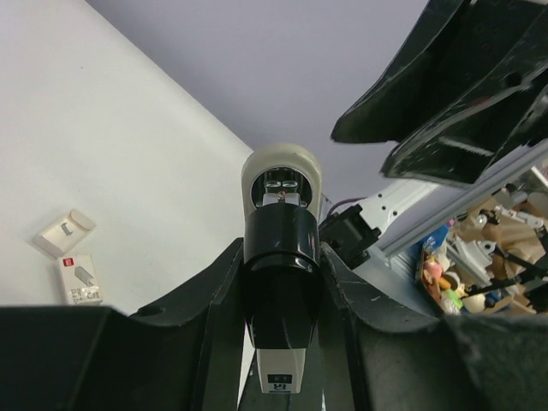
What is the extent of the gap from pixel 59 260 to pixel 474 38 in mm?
380

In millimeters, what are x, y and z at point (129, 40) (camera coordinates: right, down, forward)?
(-339, -377, 756)

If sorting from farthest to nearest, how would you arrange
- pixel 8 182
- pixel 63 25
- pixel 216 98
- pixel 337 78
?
pixel 216 98 > pixel 337 78 > pixel 63 25 > pixel 8 182

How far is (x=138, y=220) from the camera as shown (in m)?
0.43

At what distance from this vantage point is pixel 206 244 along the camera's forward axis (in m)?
0.49

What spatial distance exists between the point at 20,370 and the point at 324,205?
82.2 centimetres

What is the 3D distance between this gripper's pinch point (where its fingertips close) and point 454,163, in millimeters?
129

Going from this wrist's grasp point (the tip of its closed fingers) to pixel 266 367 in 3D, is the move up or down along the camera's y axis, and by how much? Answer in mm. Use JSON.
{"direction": "down", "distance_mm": 41}

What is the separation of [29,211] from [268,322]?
346 mm

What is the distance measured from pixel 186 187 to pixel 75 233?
0.20m

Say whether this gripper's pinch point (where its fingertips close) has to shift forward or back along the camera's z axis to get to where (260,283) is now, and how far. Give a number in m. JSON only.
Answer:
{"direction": "back", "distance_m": 0.044}

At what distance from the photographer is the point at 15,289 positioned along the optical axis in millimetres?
293

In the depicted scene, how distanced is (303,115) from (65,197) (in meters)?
0.54

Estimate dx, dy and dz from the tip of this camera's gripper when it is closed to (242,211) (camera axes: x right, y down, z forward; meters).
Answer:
(-0.065, -0.010, 0.451)

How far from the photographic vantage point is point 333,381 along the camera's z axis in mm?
95

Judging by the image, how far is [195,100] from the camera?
74.2cm

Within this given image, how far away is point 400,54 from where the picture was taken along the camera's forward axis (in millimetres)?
197

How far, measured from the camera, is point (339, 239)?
1.665ft

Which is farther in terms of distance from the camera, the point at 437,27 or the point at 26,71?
the point at 26,71

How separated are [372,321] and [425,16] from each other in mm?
206

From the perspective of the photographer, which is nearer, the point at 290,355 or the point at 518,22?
the point at 290,355

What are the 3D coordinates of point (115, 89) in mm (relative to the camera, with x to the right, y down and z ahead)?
(-280, -200, 568)

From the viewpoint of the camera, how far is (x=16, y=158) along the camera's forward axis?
1.211 ft

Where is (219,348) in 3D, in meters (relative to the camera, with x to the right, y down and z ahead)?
(-0.015, 0.037, 0.086)

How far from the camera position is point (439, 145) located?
0.594 feet

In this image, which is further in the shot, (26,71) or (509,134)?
(26,71)

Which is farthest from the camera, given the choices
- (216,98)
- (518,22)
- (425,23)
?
(216,98)
